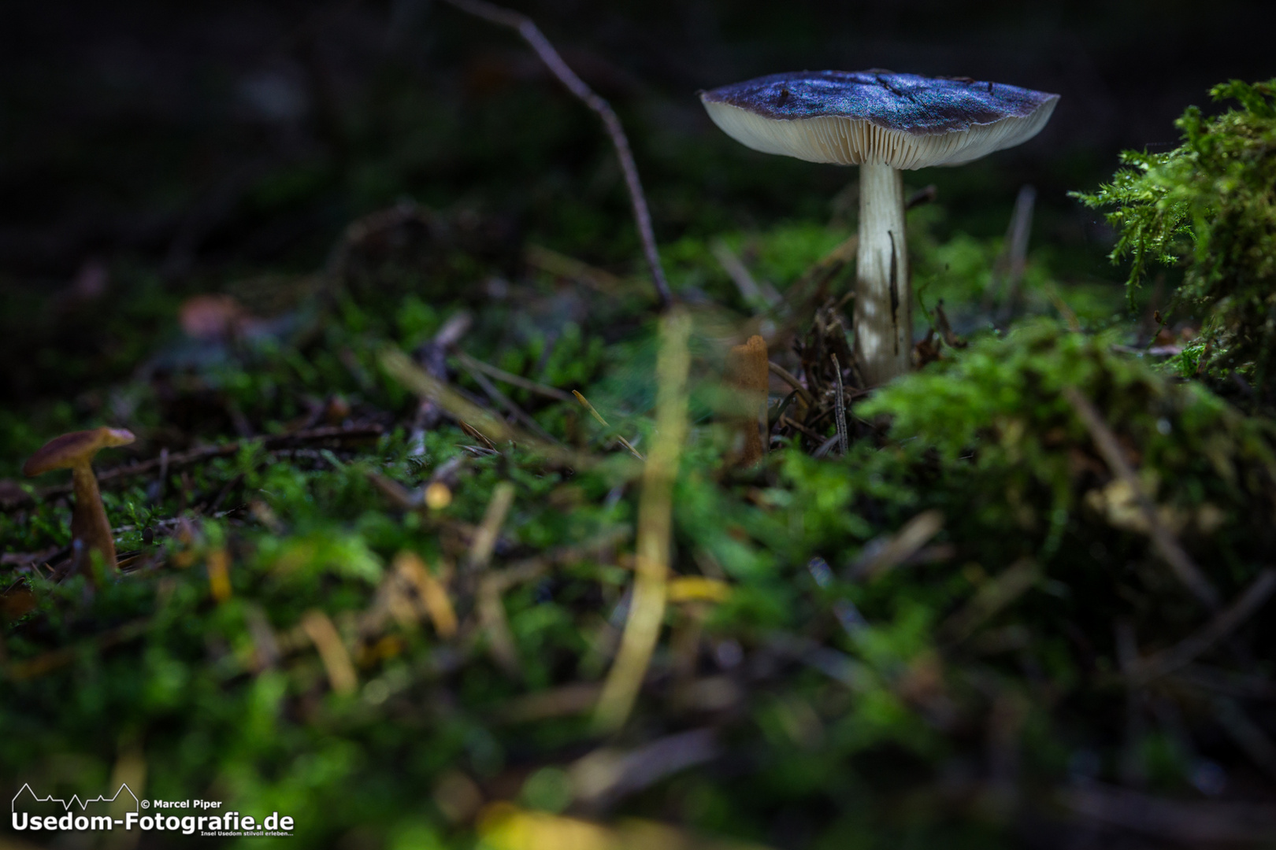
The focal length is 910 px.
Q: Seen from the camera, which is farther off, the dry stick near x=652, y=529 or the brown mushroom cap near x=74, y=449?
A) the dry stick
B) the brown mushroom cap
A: B
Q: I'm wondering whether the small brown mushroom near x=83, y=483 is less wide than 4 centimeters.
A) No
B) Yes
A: B
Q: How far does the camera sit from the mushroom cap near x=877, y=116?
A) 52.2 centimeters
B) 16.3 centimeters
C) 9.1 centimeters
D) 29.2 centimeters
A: B
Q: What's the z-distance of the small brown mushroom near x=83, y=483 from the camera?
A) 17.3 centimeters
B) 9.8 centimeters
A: A
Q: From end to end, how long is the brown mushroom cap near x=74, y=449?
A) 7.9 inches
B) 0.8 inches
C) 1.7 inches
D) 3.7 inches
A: B
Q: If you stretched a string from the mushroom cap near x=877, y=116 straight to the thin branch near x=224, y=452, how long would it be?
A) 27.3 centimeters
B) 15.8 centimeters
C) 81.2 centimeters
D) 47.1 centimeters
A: B
